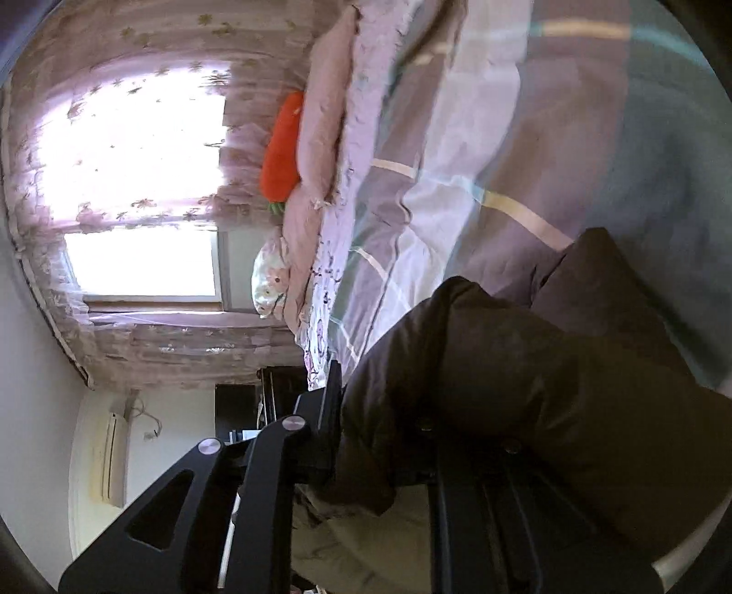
The surface at 158,385 sits 2.2 metres from the camera.
The distance between the lens and the surface at 279,201 is 1.4 metres.
Depth comparison of the surface at 189,115 and the surface at 151,293: the farther is the surface at 151,293.
The distance from the camera to the surface at 286,254 is 1.3 metres.
The nearer to the camera, of the surface at 168,391 and the surface at 200,242, is the surface at 200,242.
Taking depth into account, the surface at 189,115 and the surface at 168,391 are 2.5 metres apart.
The straight-line distance between the surface at 200,242 and the surface at 286,254 is 0.8 metres.
